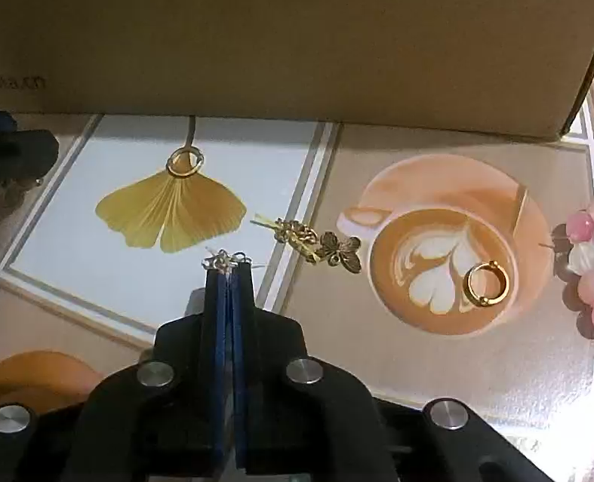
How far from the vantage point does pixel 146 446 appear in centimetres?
7.1

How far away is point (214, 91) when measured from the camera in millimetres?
153

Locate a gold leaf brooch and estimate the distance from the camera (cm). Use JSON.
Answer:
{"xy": [316, 246], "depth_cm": 13.7}

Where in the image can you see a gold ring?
(487, 283)

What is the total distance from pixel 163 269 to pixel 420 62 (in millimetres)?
99

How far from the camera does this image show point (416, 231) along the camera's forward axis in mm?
136

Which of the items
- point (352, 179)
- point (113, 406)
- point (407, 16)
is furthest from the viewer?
point (352, 179)

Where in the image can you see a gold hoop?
(185, 163)

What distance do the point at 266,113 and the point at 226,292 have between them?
0.074m

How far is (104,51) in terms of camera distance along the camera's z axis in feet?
0.459

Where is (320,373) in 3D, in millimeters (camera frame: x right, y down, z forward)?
(5, 25, 85)

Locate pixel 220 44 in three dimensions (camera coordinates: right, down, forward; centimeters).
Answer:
(-2.3, -6.0, 13.2)

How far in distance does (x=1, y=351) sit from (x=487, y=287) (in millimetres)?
150

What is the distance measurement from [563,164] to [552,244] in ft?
0.104

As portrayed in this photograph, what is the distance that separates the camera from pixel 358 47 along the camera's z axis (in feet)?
0.410

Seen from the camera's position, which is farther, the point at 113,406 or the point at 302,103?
the point at 302,103

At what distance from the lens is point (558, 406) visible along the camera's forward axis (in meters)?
0.106

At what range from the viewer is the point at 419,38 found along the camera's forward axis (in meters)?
0.118

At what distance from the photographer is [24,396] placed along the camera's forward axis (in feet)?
0.392

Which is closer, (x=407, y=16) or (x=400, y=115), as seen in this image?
(x=407, y=16)
